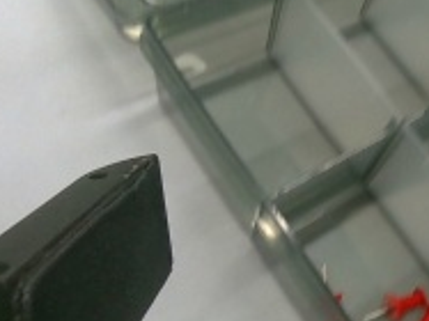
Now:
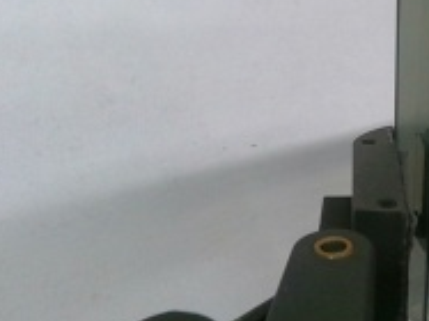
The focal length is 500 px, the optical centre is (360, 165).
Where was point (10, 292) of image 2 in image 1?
out of view
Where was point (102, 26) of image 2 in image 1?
out of view
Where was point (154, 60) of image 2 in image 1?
out of view
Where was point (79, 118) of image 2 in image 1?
out of view
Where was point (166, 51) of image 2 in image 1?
out of view
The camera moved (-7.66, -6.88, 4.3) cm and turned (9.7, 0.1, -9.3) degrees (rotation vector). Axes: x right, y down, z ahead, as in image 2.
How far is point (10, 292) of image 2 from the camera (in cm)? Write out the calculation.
Match in image 1: out of view, so can't triangulate
Estimated depth ≈ 11.6 cm
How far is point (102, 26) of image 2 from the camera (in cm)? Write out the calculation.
Match in image 1: out of view, so can't triangulate
Estimated depth ≈ 16.5 cm
